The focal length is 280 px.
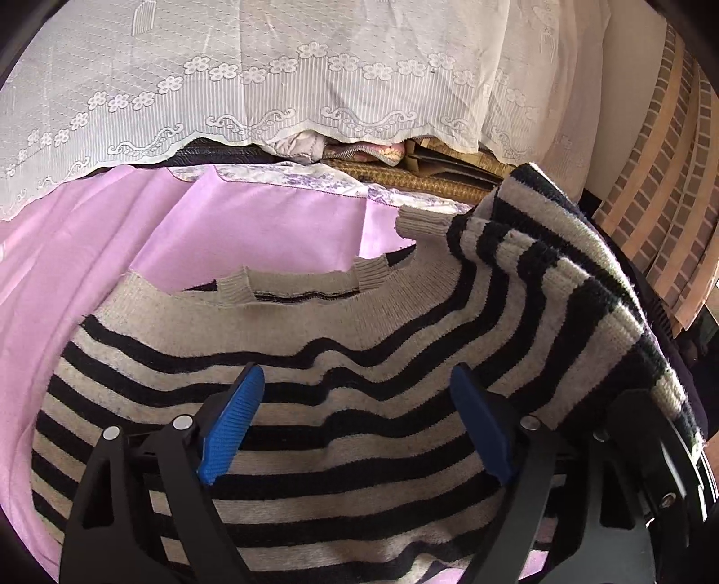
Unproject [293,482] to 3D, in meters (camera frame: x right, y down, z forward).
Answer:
(-0.032, 0.094, 0.113)

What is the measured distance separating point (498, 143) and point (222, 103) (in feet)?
1.81

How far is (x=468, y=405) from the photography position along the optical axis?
3.50 inches

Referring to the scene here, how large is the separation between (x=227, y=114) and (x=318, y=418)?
525mm

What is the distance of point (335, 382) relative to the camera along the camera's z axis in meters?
0.16

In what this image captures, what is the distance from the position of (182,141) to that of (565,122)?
34.53 inches

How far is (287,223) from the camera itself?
1.033 ft

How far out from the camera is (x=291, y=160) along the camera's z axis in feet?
1.57

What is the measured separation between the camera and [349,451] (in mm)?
124

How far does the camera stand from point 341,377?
0.525 feet

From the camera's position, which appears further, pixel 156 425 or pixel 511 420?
pixel 156 425

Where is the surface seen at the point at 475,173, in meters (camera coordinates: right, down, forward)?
(0.260, -0.266, 0.527)

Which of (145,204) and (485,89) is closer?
(145,204)

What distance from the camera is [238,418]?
0.285 ft

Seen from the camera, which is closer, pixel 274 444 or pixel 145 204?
pixel 274 444

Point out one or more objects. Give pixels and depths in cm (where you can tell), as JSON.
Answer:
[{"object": "small black-and-cream striped sweater", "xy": [279, 418], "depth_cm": 13.6}, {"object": "pink bedsheet", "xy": [135, 234], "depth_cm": 24.2}, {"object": "white lace cloth", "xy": [270, 81]}]

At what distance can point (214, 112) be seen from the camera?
381mm

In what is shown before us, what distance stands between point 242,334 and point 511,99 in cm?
61.7
